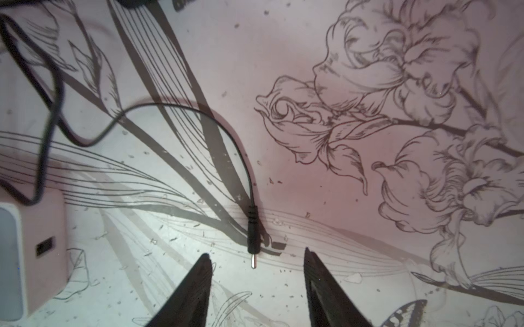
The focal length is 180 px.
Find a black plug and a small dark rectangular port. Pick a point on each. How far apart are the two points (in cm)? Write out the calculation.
Black plug: at (253, 233), depth ≈ 11.3 cm
Small dark rectangular port: at (44, 247), depth ≈ 10.6 cm
Offset across the image ≈ 12.0 cm
Depth offset = 11.3 - 10.6 = 0.7 cm
Total distance = √(offset across the image² + depth offset²) = √(12.0² + 0.7²) = 12.0 cm
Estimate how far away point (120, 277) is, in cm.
12.3
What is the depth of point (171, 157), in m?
0.110
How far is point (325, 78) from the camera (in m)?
0.103
